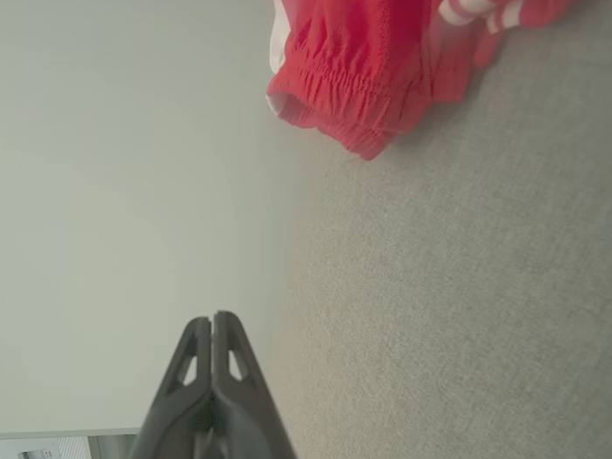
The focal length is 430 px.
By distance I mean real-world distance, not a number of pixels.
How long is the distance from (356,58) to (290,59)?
50 mm

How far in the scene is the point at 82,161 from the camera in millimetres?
637

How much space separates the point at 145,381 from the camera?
2.758 feet

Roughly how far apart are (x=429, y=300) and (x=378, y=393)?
7.9 cm

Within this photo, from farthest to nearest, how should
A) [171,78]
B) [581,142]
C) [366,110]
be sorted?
[171,78]
[366,110]
[581,142]

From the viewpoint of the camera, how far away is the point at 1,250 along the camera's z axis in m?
0.652

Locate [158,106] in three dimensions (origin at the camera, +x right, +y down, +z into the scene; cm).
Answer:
(-22.6, -19.1, 64.0)

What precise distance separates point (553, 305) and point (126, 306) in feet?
2.437

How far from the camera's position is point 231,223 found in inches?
29.78

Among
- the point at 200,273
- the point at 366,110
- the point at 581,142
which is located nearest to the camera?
the point at 581,142

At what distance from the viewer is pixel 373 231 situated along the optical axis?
27.2 centimetres

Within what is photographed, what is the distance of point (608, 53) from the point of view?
0.147 m

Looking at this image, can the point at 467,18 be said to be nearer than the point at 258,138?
Yes

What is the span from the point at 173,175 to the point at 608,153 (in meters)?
0.632

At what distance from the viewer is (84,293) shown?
73.0 cm

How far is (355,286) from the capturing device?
0.296 meters

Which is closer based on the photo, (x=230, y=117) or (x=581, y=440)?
(x=581, y=440)

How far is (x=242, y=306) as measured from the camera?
32.55 inches

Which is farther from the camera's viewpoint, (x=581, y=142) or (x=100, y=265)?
(x=100, y=265)

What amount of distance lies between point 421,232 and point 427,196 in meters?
0.017

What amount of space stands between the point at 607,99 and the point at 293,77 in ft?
0.393

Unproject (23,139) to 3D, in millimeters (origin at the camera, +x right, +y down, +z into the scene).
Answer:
(-436, -143, 597)

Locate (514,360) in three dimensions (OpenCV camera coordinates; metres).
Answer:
(0.077, 0.050, 0.179)
